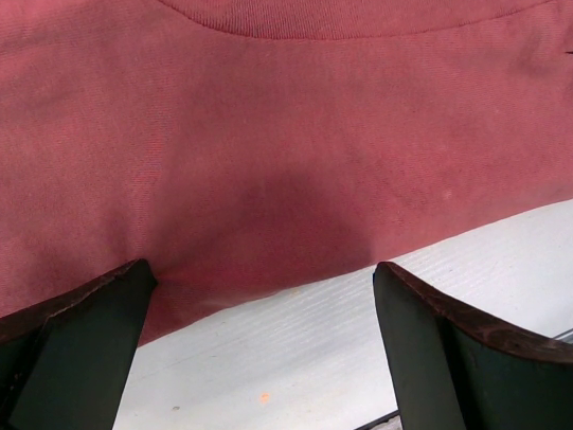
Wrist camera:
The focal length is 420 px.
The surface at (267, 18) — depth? The depth is 12.2 cm.
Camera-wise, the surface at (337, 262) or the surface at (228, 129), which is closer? That's the surface at (228, 129).
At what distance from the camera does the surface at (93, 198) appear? Looks like 12.7 cm.
